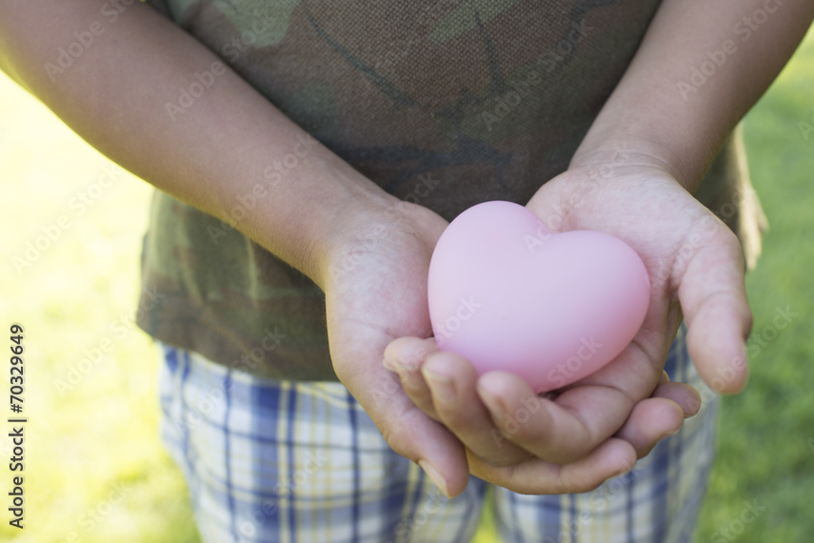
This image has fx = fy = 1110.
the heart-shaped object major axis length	6.6 centimeters
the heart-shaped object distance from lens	34.2 centimeters
